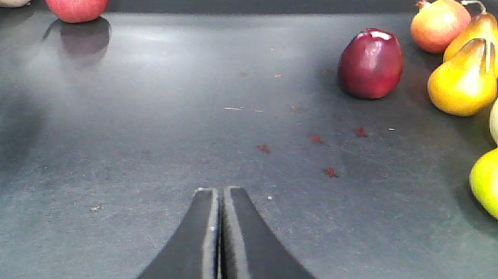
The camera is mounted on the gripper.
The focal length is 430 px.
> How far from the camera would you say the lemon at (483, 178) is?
15.9 inches
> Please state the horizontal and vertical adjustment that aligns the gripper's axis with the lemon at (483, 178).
right by 9.8 inches, down by 5.2 inches
